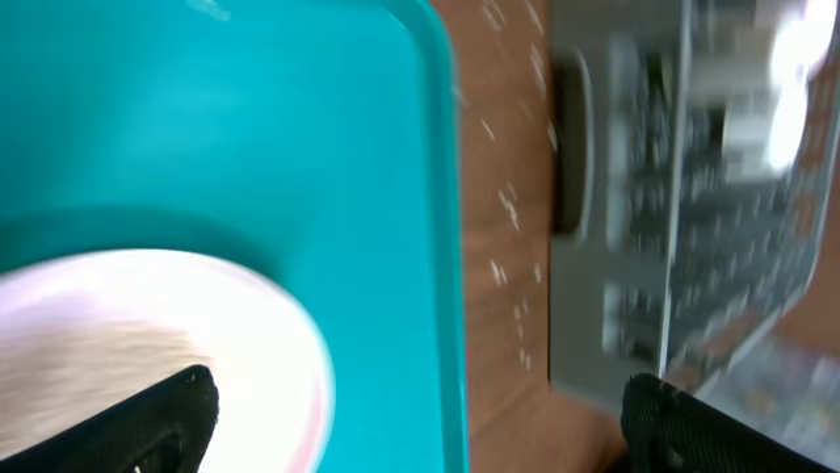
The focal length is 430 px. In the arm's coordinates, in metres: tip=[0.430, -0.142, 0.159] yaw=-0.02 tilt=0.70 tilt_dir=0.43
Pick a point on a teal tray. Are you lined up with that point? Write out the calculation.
Teal tray: pixel (229, 126)
Where the gripper would land if lowered straight down: (232, 257)
Error right in the image ≈ 0.003 m
Error up in the image ≈ 0.066 m
Image right, in the arm's axes = (cos(yaw), sin(yaw)) = (cos(-0.02), sin(-0.02)) = (1.000, -0.020)
Image up, in the arm's axes = (-sin(yaw), cos(yaw)) = (0.020, 1.000)
Move = error right × image right + error up × image up = 0.003 × (1.000, -0.020) + 0.066 × (0.020, 1.000) = (0.004, 0.066) m
Target = tip + move = (0.430, -0.142) + (0.004, 0.066) = (0.434, -0.076) m
Distance to move = √(0.004² + 0.066²) = 0.066 m
Lined up (within 0.02 m)? 0.066 ≥ 0.02, so no
